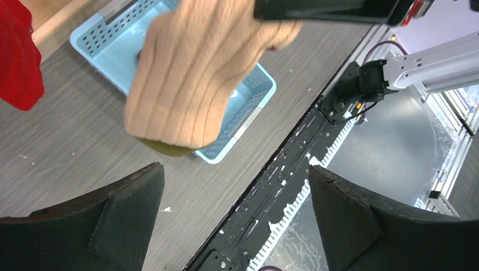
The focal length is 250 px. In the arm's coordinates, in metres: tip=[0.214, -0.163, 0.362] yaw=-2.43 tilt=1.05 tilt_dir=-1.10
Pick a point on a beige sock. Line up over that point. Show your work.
Beige sock: at (207, 42)
Going straight down, the gripper lands at: (168, 167)
Error right in the picture ≈ -0.026 m, ignoring height (the point only appears right of the landing spot because of the viewpoint)
Error up in the picture ≈ 0.062 m
Picture right, in the arm's axes = (cos(yaw), sin(yaw)) = (cos(-2.43), sin(-2.43)) = (-0.757, -0.653)
Picture up, in the arm's axes = (-sin(yaw), cos(yaw)) = (0.653, -0.757)
Move = error right × picture right + error up × picture up = -0.026 × (-0.757, -0.653) + 0.062 × (0.653, -0.757) = (0.060, -0.030) m
Target = tip + move = (0.214, -0.163) + (0.060, -0.030) = (0.274, -0.193) m
Distance to move = √(0.060² + (-0.030)²) = 0.067 m
Lined up already (within 0.02 m)? 0.067 ≥ 0.02, so no
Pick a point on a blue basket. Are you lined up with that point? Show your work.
Blue basket: at (108, 44)
Going straight down, the gripper lands at: (168, 167)
Error right in the picture ≈ -0.116 m
Error up in the picture ≈ 0.221 m
Picture right, in the arm's axes = (cos(yaw), sin(yaw)) = (cos(-2.43), sin(-2.43)) = (-0.757, -0.653)
Picture up, in the arm's axes = (-sin(yaw), cos(yaw)) = (0.653, -0.757)
Move = error right × picture right + error up × picture up = -0.116 × (-0.757, -0.653) + 0.221 × (0.653, -0.757) = (0.232, -0.092) m
Target = tip + move = (0.214, -0.163) + (0.232, -0.092) = (0.446, -0.255) m
Distance to move = √(0.232² + (-0.092)²) = 0.250 m
Lined up (within 0.02 m)? 0.250 ≥ 0.02, so no
